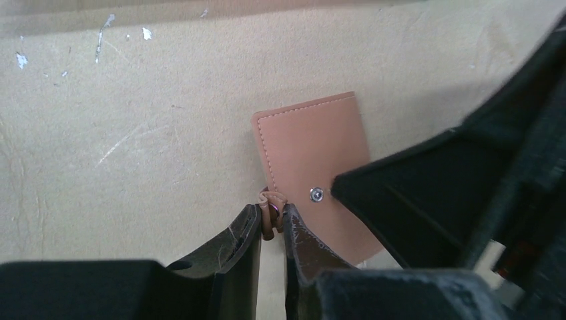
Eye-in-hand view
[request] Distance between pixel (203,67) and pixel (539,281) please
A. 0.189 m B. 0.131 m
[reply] A
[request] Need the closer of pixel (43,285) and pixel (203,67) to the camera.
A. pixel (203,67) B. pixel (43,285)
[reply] B
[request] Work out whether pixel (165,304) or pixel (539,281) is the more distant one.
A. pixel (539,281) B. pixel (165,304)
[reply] A
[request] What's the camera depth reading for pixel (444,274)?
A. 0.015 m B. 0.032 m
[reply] B
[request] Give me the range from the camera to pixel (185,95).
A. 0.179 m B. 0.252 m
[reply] A
